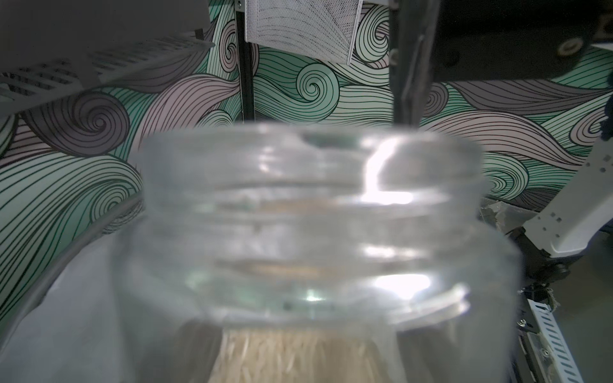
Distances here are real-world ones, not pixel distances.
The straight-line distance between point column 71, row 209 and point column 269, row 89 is 0.567 metres.
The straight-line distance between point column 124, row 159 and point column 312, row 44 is 0.475 metres.
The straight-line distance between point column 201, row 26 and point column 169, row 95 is 0.226 metres.
